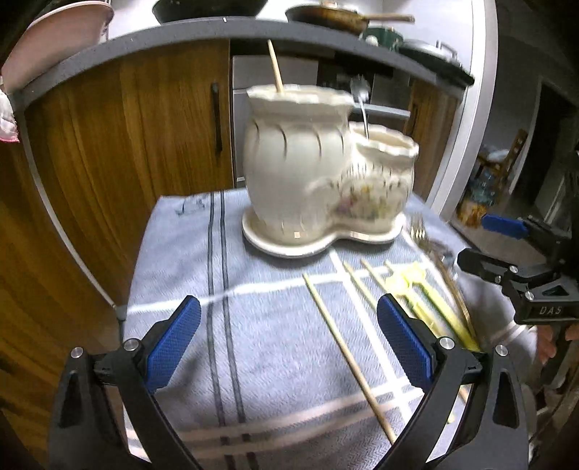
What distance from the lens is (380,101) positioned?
52.9cm

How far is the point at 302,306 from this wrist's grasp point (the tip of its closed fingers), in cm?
6.3

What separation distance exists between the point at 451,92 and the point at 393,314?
1.028 meters

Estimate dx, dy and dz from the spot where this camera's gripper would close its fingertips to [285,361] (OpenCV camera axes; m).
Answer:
(0.000, 0.058, 0.017)

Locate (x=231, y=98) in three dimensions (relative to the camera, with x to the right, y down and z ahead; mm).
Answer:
(-110, -277, 376)

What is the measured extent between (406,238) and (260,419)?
0.845 feet

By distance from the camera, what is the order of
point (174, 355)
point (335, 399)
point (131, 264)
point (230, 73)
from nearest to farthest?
point (174, 355), point (335, 399), point (230, 73), point (131, 264)

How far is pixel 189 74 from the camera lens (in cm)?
30.4

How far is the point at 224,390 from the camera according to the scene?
4.97 inches

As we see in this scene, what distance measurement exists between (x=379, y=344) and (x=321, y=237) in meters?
0.114

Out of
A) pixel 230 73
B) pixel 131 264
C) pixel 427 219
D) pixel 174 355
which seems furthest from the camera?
pixel 131 264

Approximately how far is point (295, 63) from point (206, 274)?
45.8 cm

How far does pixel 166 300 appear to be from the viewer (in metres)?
0.177

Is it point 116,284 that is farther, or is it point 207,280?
point 116,284

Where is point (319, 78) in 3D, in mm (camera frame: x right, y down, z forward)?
(77, -371, 422)

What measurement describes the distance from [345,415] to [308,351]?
2.35 inches

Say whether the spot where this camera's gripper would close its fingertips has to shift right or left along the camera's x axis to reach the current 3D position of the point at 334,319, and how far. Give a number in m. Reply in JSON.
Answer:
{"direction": "right", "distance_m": 0.041}

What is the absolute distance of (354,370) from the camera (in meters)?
0.142

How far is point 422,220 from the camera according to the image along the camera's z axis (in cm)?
29.0

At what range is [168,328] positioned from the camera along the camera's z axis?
7.8 cm

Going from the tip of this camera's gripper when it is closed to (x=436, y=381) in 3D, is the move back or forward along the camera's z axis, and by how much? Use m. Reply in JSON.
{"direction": "back", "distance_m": 0.085}

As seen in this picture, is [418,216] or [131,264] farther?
[131,264]

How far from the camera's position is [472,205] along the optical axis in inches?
42.39

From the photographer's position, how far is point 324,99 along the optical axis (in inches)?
4.91

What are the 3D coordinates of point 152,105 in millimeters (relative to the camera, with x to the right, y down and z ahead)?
(-251, -247, 308)

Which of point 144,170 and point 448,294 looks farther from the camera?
point 144,170

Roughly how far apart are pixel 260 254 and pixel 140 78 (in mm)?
389
